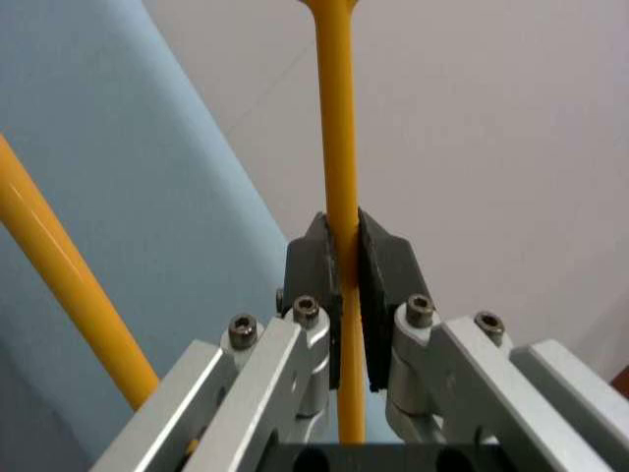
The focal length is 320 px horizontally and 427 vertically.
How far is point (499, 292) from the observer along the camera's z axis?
2.172 ft

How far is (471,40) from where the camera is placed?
639mm

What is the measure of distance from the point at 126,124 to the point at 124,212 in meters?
0.100

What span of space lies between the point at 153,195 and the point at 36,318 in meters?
0.222

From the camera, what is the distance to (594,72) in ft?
2.130

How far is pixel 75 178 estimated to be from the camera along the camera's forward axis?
0.477 meters

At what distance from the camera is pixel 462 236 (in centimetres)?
65.5

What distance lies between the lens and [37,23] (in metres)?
0.472

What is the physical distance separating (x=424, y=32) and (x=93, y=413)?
769 mm

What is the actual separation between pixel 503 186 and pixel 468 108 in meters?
0.140

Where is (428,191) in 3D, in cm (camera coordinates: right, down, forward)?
(23.7, -6.9, 64.9)

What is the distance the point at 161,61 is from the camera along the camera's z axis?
51.1cm

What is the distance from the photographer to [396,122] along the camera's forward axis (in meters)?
0.641

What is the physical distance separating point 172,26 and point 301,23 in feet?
0.822

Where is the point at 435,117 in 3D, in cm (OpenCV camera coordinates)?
(25.1, -18.0, 64.3)

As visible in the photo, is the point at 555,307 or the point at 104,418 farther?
the point at 555,307

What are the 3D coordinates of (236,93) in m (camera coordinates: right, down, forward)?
(-0.147, -0.210, 0.628)

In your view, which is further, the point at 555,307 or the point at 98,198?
the point at 555,307

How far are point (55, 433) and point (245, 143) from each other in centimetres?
46.4

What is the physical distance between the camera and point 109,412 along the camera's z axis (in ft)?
1.596
